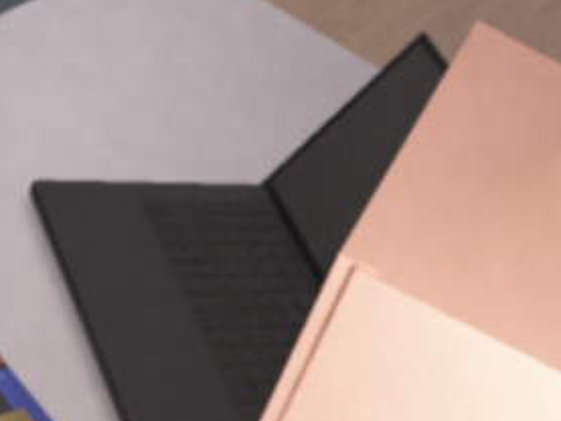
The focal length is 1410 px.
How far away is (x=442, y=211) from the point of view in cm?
57.7

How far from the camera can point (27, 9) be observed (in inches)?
53.04

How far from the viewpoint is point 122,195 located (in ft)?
3.783

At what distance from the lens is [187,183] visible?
1196 millimetres

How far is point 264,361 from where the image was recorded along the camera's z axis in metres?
1.051

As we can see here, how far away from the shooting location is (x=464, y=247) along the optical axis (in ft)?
1.844
